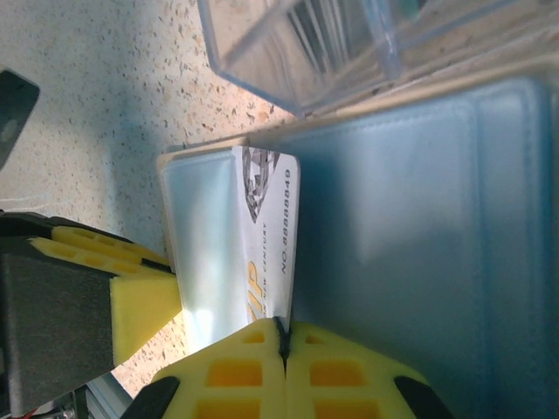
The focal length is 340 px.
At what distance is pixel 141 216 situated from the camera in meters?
0.19

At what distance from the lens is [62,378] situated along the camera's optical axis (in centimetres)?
12.4

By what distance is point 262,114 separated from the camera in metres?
0.12

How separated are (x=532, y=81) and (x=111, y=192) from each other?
215mm

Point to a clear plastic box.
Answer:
[349, 44]

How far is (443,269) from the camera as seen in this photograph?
7.7 cm

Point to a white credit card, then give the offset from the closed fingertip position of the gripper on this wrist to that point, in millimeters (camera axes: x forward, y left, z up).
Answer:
(266, 236), offset (6, 5, 28)

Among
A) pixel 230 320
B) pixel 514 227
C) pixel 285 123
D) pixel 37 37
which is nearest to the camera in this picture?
pixel 514 227

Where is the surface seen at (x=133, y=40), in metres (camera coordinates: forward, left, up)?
(0.167, 0.073, 0.085)

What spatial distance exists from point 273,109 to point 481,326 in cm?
8.4

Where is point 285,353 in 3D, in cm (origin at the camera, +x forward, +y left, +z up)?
(7.1, -0.1, -2.9)

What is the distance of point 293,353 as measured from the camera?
7.2cm

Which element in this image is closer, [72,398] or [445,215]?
[445,215]

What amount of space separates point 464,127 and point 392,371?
0.164 ft

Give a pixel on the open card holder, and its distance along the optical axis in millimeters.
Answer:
(410, 245), 81 millimeters

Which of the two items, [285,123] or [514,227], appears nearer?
[514,227]

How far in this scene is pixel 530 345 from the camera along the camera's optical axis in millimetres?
68

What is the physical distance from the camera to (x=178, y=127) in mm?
152

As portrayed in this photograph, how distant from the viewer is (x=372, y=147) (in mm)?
83

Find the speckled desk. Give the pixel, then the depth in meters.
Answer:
(97, 105), 0.207 meters
